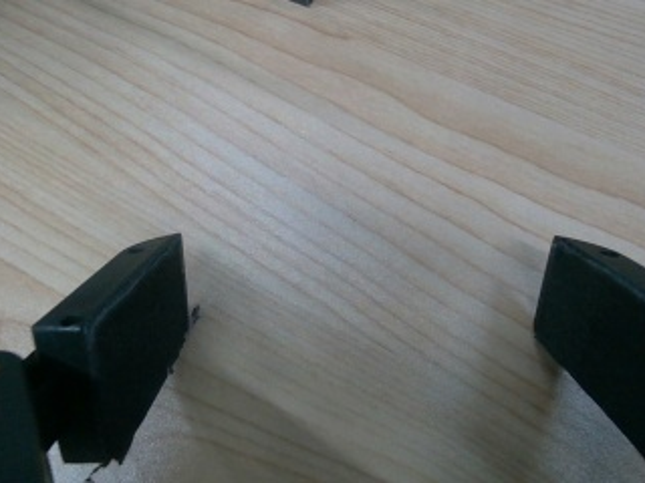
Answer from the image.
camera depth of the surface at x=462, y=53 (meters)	0.15
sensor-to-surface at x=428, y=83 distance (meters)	0.14
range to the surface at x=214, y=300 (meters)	0.11
